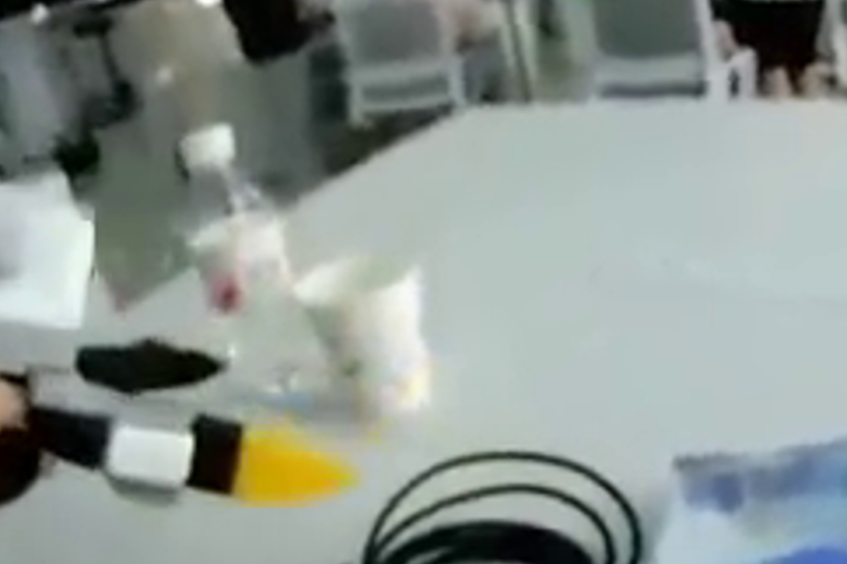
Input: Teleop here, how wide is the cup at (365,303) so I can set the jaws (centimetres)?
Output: I'd put it at 5.6 centimetres.
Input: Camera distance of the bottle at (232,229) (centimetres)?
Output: Around 42.7 centimetres.
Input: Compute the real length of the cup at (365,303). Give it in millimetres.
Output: It's about 97 millimetres long.
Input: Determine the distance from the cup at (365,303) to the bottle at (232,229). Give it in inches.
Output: 4.1 inches
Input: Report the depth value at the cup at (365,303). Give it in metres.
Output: Approximately 0.391 metres.
